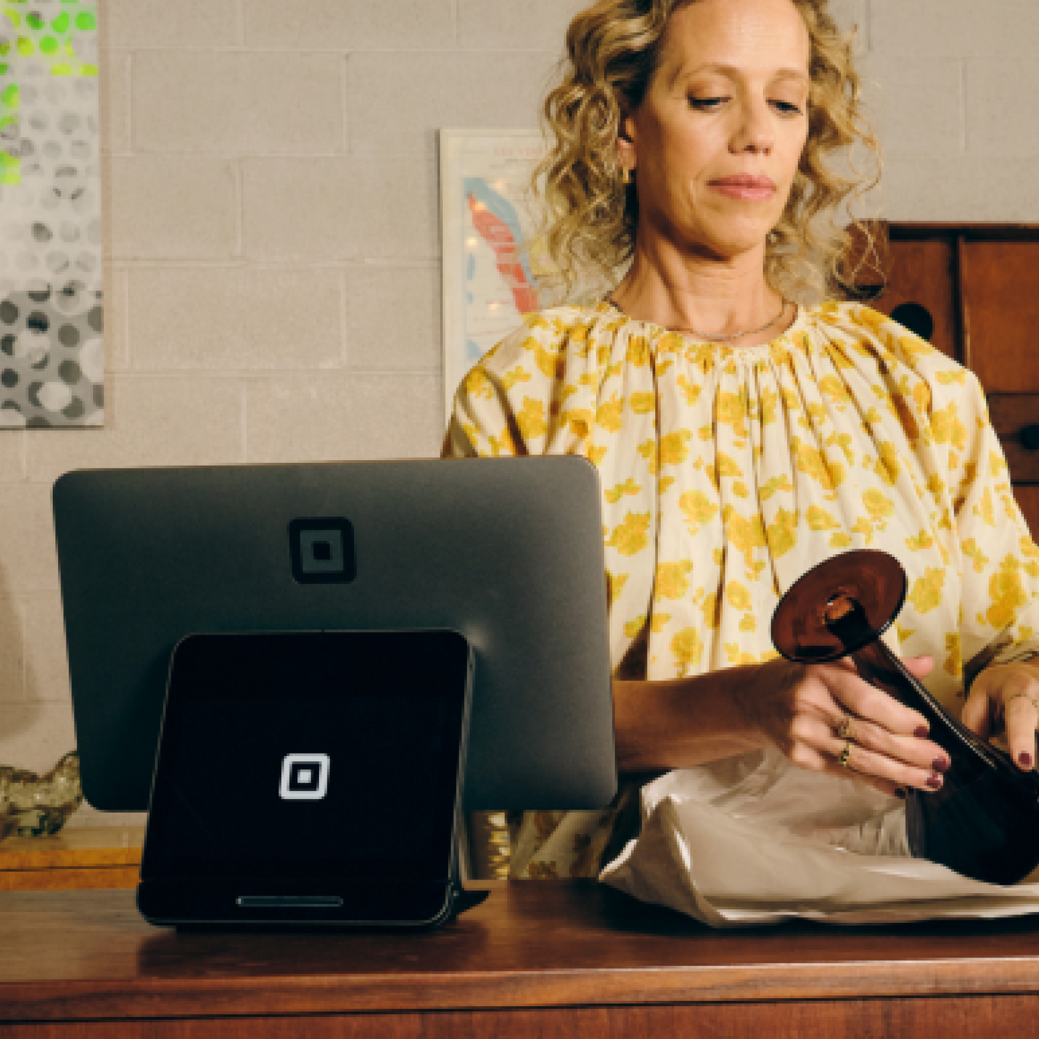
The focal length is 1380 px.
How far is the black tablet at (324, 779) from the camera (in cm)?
83.6
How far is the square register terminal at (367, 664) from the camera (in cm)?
85.1
